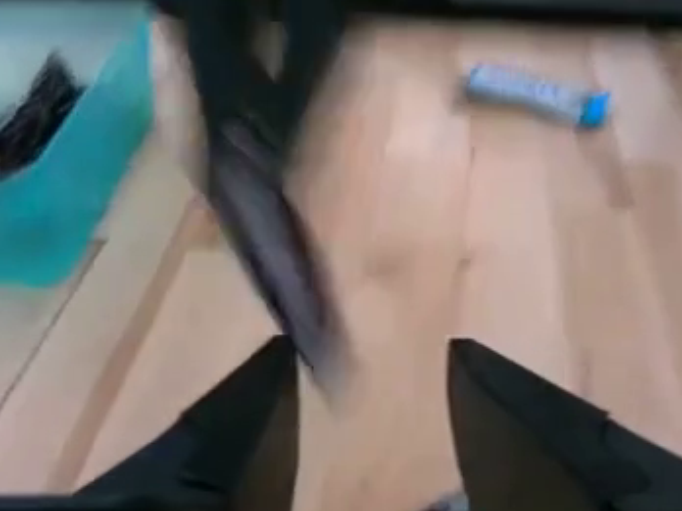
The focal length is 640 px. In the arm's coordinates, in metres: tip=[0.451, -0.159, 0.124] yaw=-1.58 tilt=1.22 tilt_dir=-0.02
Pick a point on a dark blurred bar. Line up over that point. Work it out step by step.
Dark blurred bar: at (269, 259)
Going straight down, the gripper lands: below the image
Gap right in the image ≈ -0.019 m
Gap up in the image ≈ 0.015 m
Image right, in the arm's axes = (cos(yaw), sin(yaw)) = (cos(-1.58), sin(-1.58)) = (-0.009, -1.000)
Image up, in the arm's axes = (-sin(yaw), cos(yaw)) = (1.000, -0.009)
Move = gap right · image right + gap up · image up = -0.019 · (-0.009, -1.000) + 0.015 · (1.000, -0.009) = (0.015, 0.019) m
New position = tip + move = (0.451, -0.159) + (0.015, 0.019) = (0.466, -0.140) m
Length of the move = √(0.015² + 0.019²) = 0.024 m
Lined up to begin with (within 0.02 m)? 0.024 ≥ 0.02, so no
